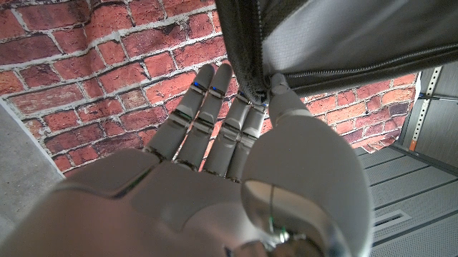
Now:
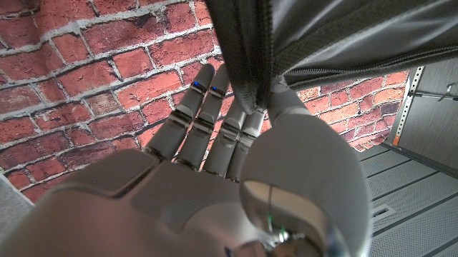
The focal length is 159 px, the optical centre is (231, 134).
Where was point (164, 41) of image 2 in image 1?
[186, 45]
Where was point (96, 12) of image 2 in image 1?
[133, 23]
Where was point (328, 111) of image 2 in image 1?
[335, 110]
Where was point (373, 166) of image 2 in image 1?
[388, 170]
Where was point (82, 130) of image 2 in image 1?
[114, 122]
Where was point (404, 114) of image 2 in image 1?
[421, 118]
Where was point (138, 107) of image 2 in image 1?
[162, 102]
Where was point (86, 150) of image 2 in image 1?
[116, 140]
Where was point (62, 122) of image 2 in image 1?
[99, 115]
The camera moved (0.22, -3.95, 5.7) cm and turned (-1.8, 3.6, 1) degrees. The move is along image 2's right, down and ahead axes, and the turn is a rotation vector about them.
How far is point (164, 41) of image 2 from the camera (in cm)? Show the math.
In image 1: (186, 45)
Lens distortion: small, but non-square pixels can throw off triangulation
Estimated depth ≈ 45.3 cm
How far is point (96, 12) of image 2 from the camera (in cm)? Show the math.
In image 1: (133, 23)
Lens distortion: small, but non-square pixels can throw off triangulation
Estimated depth ≈ 38.5 cm
